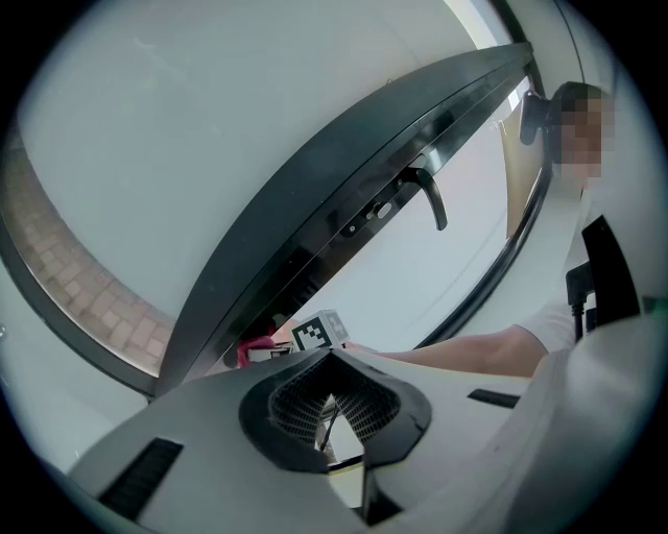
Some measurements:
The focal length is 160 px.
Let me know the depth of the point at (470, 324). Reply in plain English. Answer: Maybe 699 mm.
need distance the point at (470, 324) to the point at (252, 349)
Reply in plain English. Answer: My estimate is 1037 mm.
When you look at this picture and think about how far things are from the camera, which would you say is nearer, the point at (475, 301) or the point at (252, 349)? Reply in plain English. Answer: The point at (252, 349) is in front.
